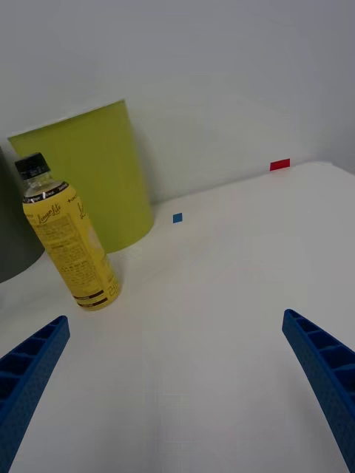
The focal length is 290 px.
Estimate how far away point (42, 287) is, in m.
0.478
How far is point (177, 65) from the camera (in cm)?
52.4
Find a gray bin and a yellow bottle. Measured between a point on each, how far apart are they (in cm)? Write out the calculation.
Gray bin: at (12, 243), depth ≈ 52.0 cm
Yellow bottle: at (68, 240), depth ≈ 33.4 cm
Difference in the image plane ≈ 17.2 cm
Depth difference = 52.0 - 33.4 = 18.6 cm
Total distance = √(difference in the image plane² + depth difference²) = √(17.2² + 18.6²) = 25.3 cm
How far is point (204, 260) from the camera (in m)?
0.421
